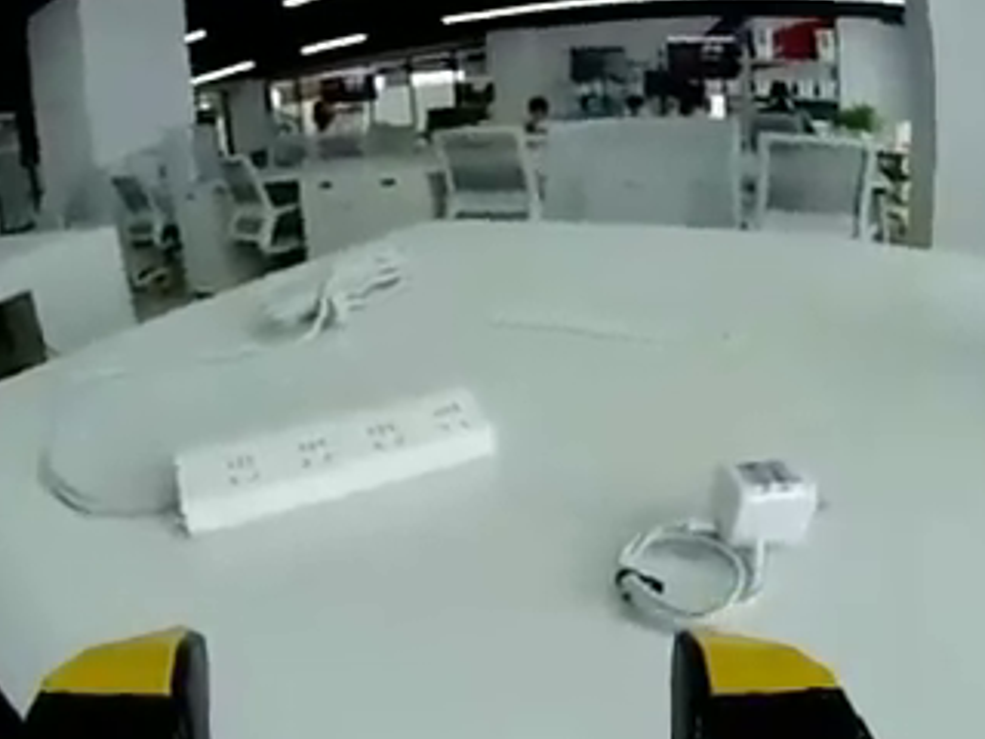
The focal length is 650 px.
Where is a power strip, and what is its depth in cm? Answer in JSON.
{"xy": [340, 457], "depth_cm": 38.9}
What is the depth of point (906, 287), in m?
0.67
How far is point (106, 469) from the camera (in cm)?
44.1
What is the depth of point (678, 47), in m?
4.54
